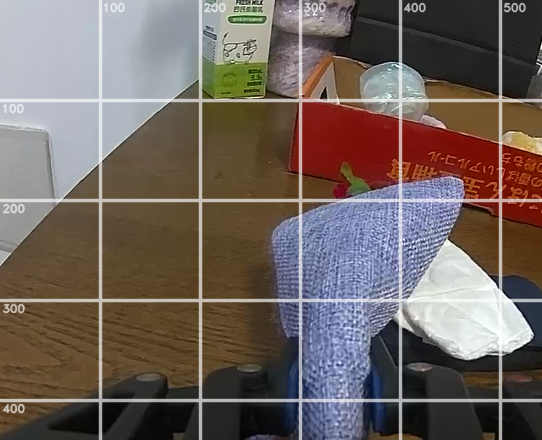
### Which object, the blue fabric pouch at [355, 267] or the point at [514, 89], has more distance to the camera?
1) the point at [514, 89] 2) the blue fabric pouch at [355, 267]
1) the point at [514, 89]

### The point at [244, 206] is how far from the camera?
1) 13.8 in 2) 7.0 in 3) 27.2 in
1) 13.8 in

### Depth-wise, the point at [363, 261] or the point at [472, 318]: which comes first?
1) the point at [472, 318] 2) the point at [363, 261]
2) the point at [363, 261]

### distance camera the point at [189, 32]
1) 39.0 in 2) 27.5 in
2) 27.5 in

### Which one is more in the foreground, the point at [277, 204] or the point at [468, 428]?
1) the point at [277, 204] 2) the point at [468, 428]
2) the point at [468, 428]

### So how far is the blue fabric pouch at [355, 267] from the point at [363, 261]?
0.2 in

